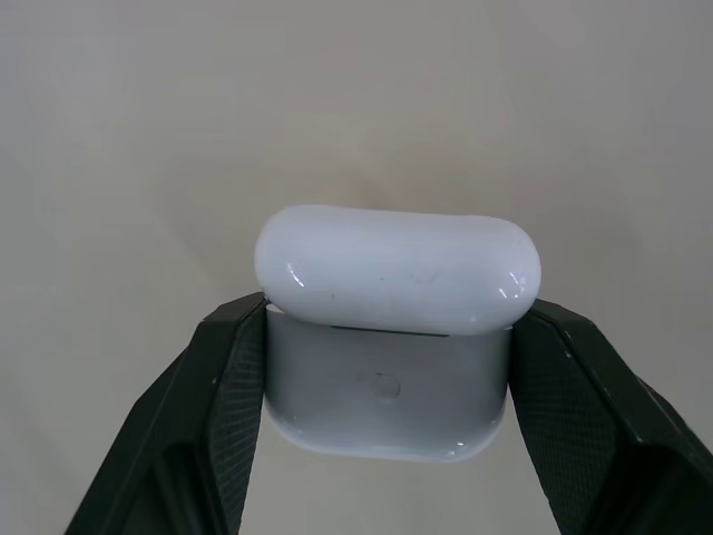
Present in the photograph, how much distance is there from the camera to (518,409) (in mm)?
87

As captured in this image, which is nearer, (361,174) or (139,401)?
(139,401)

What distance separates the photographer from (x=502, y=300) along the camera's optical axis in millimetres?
75

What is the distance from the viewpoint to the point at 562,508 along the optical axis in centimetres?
7.0

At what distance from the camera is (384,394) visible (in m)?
0.085

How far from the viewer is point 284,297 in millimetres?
79

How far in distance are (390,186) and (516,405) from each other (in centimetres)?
5.2

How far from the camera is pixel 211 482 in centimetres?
6.1

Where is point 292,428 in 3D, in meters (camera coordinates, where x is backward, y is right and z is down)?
(-0.089, -0.013, 0.033)

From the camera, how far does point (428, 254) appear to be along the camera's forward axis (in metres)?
0.076

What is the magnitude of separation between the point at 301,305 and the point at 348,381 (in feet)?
0.061

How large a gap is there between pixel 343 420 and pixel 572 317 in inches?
1.86

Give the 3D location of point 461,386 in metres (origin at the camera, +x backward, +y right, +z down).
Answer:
(-0.083, 0.020, 0.022)

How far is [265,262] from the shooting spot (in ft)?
0.258

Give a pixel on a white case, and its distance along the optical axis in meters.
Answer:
[390, 334], 0.083 meters

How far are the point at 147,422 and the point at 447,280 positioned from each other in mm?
51
